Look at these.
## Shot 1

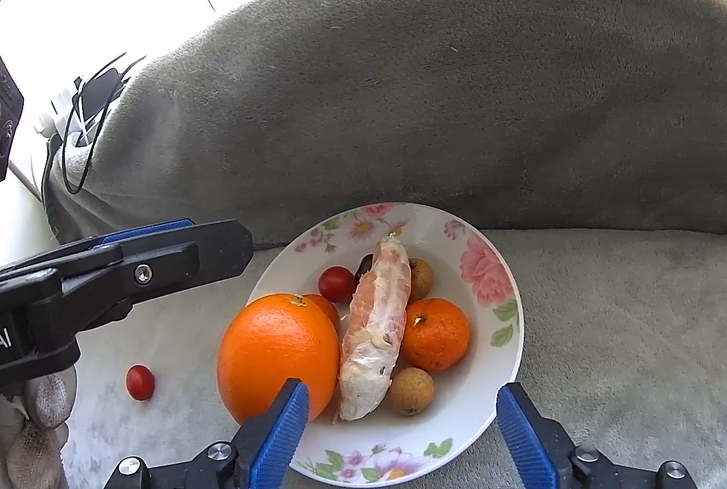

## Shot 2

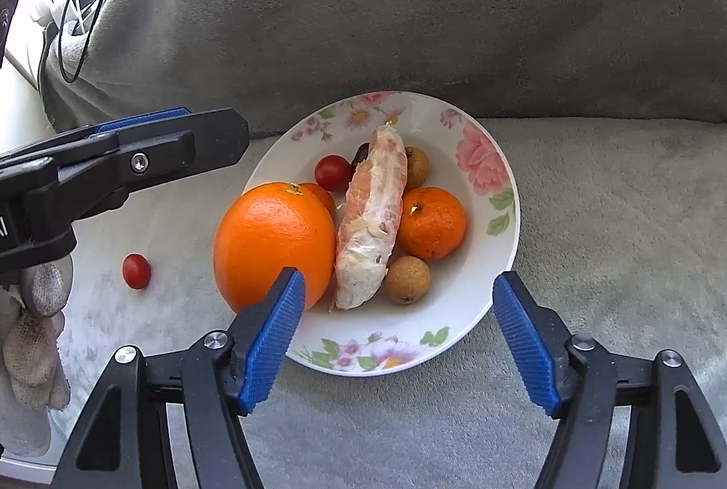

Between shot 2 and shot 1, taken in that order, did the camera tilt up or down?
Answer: up
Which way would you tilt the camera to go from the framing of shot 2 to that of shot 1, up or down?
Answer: up
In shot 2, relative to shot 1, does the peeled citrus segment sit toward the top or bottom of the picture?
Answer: top
